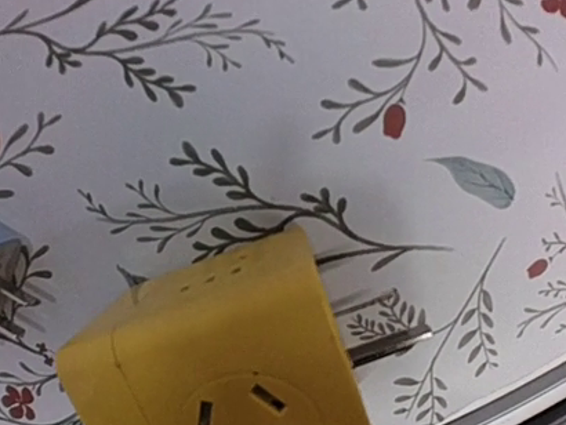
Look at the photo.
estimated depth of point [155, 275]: 0.14 m
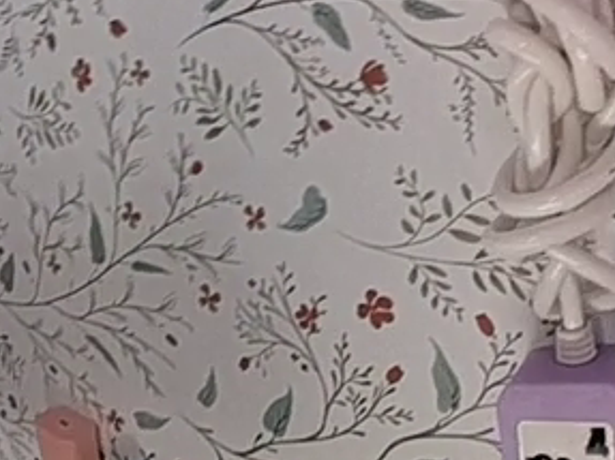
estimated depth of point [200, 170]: 0.34 m
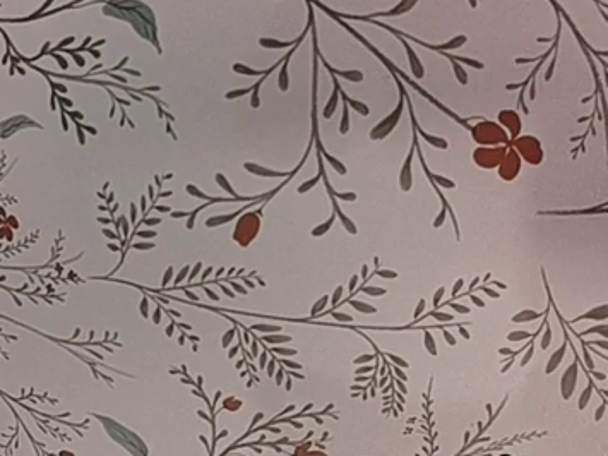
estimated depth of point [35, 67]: 0.19 m
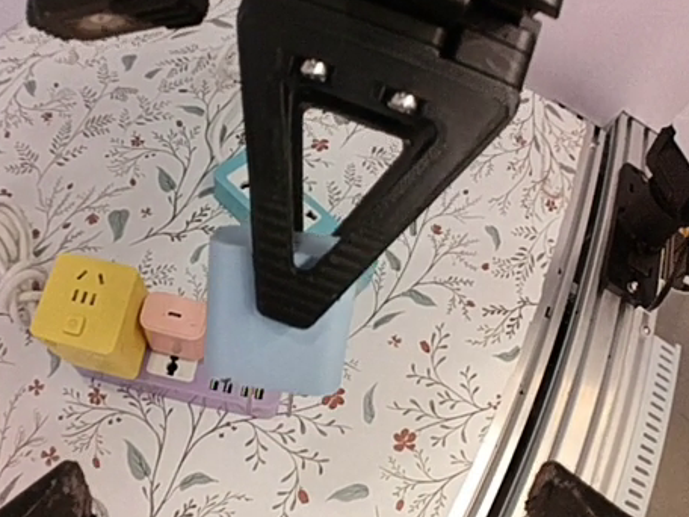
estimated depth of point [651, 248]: 0.50 m
